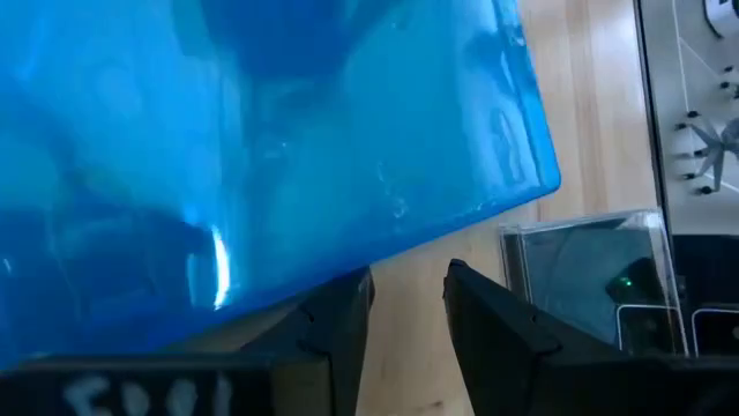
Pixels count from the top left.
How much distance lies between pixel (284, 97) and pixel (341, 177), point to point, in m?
around 0.028 m
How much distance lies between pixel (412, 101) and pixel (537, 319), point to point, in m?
around 0.082 m
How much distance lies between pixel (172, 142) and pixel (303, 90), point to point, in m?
around 0.039 m
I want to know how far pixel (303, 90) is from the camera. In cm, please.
around 11.1 cm
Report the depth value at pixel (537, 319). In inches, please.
around 2.8 in
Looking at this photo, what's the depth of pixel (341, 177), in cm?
around 11.2 cm
